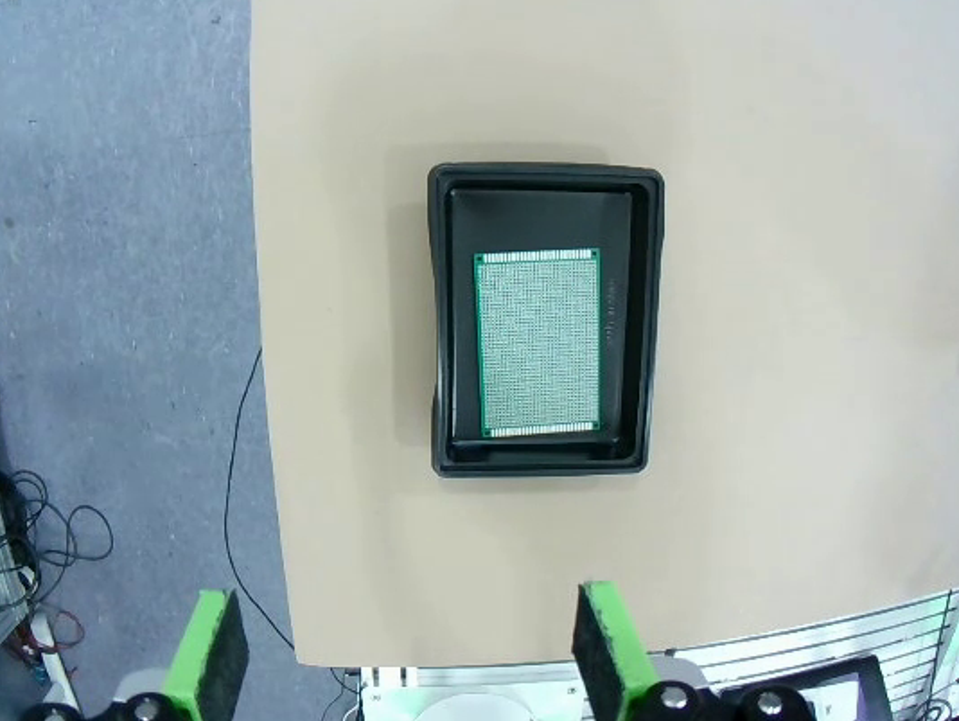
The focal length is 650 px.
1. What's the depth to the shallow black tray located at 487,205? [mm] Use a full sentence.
In this image, the depth of the shallow black tray located at 487,205 is roughly 381 mm.
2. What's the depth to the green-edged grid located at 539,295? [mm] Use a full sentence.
In this image, the depth of the green-edged grid located at 539,295 is roughly 397 mm.
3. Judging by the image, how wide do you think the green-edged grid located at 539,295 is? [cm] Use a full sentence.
To grasp the green-edged grid located at 539,295, the gripper must open about 8.0 cm.
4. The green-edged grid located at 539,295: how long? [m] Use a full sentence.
The longest visible dimension of the green-edged grid located at 539,295 is 0.120 m.
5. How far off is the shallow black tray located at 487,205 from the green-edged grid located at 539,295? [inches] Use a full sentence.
distance from the green-edged grid located at 539,295 to the shallow black tray located at 487,205 is roughly 2.6 in
